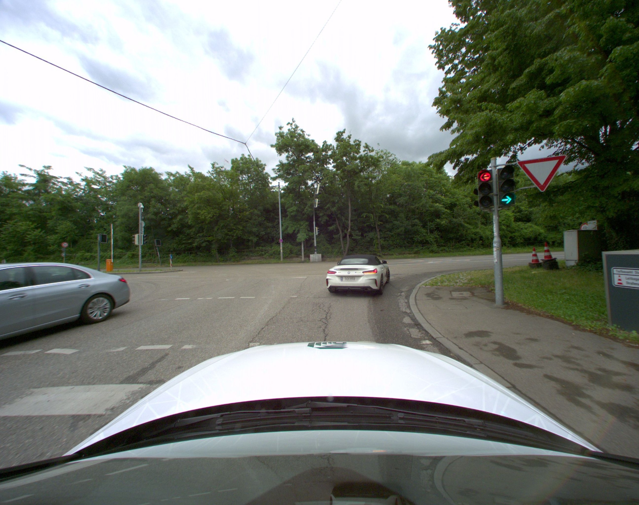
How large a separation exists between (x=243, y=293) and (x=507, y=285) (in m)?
8.61

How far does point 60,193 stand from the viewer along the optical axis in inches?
1273

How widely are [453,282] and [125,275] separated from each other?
10.7 meters

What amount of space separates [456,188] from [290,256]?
24747 millimetres

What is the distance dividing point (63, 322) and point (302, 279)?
863 centimetres

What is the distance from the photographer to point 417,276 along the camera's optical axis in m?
12.0

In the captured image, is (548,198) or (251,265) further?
(251,265)

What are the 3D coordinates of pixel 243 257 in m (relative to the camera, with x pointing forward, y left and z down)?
(31.46, 10.54, 0.80)

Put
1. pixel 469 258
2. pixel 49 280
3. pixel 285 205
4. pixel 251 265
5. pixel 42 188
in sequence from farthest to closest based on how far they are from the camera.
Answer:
1. pixel 42 188
2. pixel 285 205
3. pixel 251 265
4. pixel 469 258
5. pixel 49 280

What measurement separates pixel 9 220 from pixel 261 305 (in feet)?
180

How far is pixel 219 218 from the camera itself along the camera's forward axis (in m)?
30.8

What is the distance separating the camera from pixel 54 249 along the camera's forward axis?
34.0 metres

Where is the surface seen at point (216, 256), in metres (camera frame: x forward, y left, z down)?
(31.69, 14.25, 0.64)

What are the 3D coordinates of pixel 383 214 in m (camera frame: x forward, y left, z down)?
(31.30, -7.75, -4.70)

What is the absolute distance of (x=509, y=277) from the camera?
8.46m

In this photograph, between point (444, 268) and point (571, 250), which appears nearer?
point (571, 250)

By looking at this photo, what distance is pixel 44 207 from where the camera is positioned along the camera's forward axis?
33.7 m

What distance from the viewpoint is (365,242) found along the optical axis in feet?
105

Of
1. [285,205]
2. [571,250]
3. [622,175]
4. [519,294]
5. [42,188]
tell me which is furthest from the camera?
[42,188]

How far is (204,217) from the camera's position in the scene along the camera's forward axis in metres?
27.0

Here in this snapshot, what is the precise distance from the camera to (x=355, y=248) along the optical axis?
1272 inches

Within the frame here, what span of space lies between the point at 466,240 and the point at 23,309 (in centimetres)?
3693

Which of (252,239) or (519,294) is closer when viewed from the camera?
(519,294)
